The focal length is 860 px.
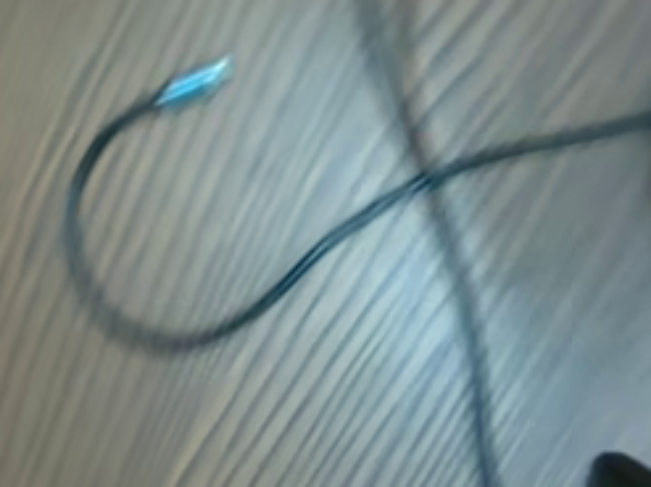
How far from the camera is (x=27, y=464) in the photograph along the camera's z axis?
1.311ft

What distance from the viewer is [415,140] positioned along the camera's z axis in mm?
339

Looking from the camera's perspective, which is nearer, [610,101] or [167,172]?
[610,101]

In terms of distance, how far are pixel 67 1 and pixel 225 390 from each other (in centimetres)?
18.6

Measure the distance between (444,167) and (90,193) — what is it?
15.5 cm

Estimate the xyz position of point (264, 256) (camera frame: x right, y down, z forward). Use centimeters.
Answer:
(-2.6, 0.5, 35.9)

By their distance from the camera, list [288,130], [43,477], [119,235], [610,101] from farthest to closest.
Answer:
[43,477]
[119,235]
[288,130]
[610,101]

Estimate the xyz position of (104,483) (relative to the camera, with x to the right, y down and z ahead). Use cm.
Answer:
(-10.2, 11.0, 39.1)

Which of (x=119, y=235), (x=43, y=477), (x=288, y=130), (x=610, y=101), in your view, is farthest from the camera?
(x=43, y=477)

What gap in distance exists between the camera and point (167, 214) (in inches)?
14.45

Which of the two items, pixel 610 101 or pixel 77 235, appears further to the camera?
pixel 77 235

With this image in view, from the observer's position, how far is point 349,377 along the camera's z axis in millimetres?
358

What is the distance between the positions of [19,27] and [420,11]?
0.592 ft

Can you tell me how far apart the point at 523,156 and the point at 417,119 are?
0.042 metres

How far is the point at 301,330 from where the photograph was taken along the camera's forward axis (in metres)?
0.360

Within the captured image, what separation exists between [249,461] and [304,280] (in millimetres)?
84

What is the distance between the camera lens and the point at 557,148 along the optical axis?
328 millimetres

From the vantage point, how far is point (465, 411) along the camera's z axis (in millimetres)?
349

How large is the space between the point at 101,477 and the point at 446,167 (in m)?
0.209

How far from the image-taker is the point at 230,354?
0.368 meters

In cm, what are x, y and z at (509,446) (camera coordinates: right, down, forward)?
(7.0, 7.8, 34.7)

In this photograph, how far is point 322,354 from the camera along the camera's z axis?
0.359 m

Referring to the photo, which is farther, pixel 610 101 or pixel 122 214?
pixel 122 214
